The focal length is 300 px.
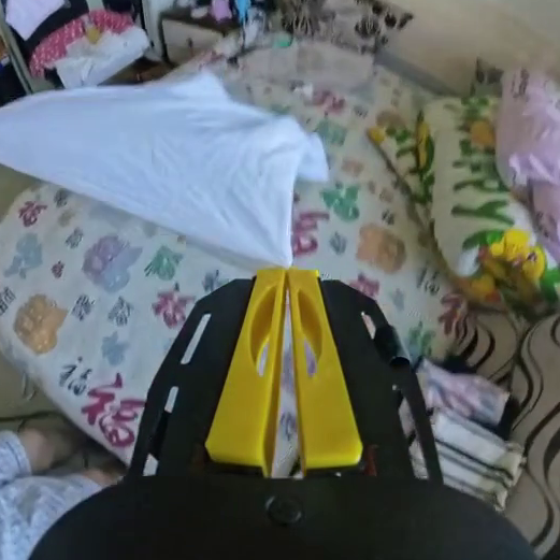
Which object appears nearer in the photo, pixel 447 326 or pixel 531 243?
pixel 531 243

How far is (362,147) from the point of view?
3.461 feet

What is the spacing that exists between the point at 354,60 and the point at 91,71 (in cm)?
122.0

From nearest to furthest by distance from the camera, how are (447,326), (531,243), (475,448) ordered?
(475,448), (531,243), (447,326)

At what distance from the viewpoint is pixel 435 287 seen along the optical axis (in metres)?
0.85

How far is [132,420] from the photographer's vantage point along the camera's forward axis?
1.999 ft

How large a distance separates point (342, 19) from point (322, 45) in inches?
6.55

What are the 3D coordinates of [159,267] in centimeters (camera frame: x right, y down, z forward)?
(-31.5, -3.4, 76.3)

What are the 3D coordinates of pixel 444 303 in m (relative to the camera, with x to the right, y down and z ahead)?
(0.493, 0.071, 0.835)

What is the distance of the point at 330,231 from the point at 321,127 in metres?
0.47

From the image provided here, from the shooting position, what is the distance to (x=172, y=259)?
0.78m

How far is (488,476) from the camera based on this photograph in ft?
1.31

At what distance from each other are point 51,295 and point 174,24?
170.0 centimetres

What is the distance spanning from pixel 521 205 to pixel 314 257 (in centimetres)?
58.8

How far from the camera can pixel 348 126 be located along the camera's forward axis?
109.4cm

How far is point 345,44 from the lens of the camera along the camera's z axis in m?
1.23

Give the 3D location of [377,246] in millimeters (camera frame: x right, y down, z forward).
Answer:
(295, -101, 887)

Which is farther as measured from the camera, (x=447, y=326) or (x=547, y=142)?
(x=447, y=326)

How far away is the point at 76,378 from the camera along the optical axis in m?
0.63

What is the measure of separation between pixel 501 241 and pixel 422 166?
454mm

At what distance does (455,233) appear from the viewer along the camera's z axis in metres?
0.71

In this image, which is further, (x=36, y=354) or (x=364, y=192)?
(x=364, y=192)

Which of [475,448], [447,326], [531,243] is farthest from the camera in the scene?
[447,326]
